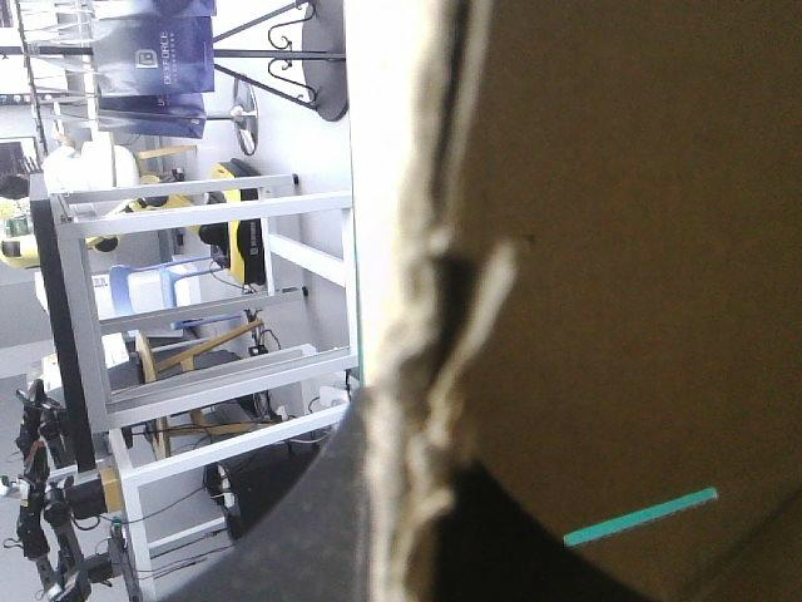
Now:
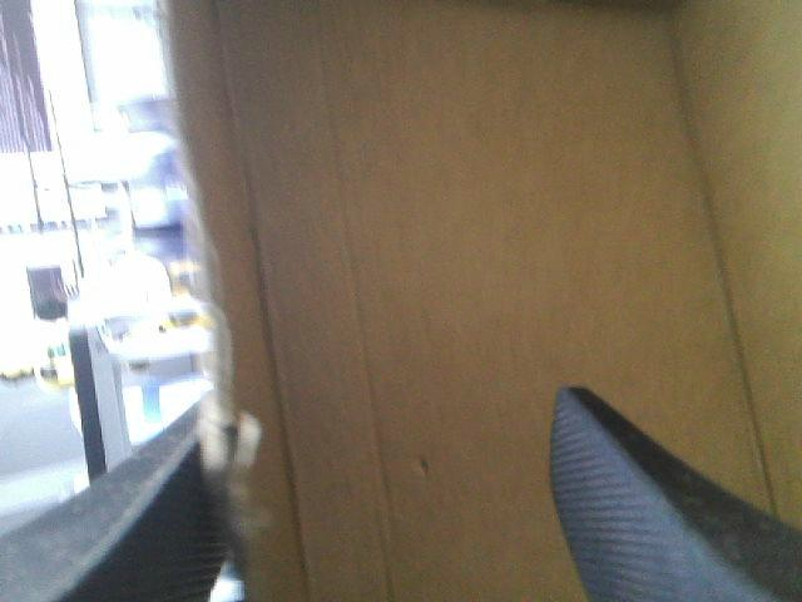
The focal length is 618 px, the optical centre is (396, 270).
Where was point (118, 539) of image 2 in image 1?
on the gripper
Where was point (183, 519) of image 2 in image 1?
on the gripper
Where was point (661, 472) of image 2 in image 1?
on the gripper
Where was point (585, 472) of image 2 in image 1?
on the gripper
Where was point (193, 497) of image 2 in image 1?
on the gripper
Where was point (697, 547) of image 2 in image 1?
on the gripper
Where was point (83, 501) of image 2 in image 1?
on the gripper
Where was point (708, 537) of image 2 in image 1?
on the gripper
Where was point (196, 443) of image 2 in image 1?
on the gripper
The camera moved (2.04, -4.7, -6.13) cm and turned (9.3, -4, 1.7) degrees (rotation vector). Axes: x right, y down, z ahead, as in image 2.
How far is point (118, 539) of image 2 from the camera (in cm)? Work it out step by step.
Match in image 1: it moves with the camera, so can't triangulate
Estimated depth: about 7.0 cm
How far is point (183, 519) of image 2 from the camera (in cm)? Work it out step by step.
Match in image 1: it moves with the camera, so can't triangulate
Estimated depth: about 8.9 cm
